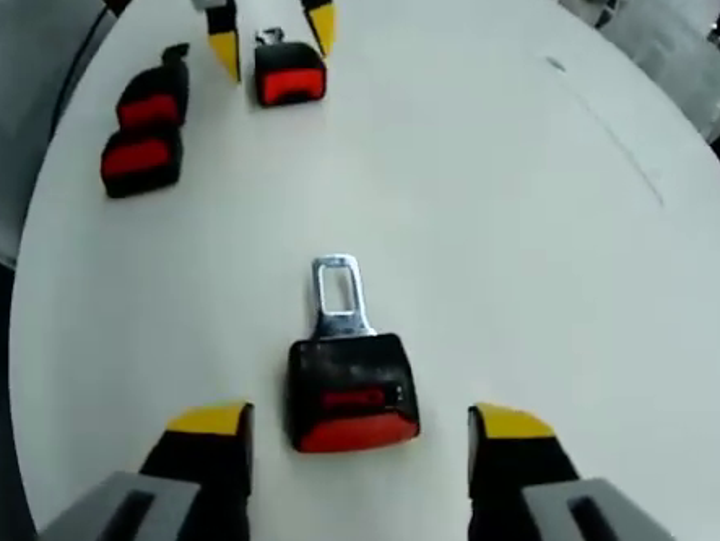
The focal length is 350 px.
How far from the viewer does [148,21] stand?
0.996ft

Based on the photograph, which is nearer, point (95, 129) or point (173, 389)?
point (173, 389)

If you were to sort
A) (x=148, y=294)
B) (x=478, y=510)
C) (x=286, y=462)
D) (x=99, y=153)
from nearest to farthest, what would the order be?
(x=478, y=510)
(x=286, y=462)
(x=148, y=294)
(x=99, y=153)

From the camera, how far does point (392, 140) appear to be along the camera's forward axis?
0.227 m

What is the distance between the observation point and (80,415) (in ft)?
0.384

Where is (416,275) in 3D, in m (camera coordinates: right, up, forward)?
(0.030, -0.003, 0.181)

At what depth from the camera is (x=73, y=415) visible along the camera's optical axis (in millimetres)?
116

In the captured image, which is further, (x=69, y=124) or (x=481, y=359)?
(x=69, y=124)

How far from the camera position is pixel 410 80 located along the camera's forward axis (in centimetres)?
27.2

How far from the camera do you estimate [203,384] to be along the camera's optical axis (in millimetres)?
139

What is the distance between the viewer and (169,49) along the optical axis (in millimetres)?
257

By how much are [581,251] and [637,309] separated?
6.9 cm

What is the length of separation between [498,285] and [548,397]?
71 millimetres

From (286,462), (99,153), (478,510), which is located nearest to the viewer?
(478,510)

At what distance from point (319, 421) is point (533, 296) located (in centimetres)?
14.3

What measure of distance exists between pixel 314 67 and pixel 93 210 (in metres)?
0.179

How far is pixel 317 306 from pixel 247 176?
0.095 m

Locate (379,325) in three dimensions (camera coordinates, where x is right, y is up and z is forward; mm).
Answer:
(10, -27, 165)

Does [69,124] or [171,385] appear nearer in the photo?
[171,385]

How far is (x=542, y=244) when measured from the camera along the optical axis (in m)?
0.205

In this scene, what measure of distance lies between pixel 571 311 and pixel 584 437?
0.261 ft

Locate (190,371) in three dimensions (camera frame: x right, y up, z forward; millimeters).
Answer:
(-77, -47, 141)

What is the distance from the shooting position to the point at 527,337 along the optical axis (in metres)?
0.174
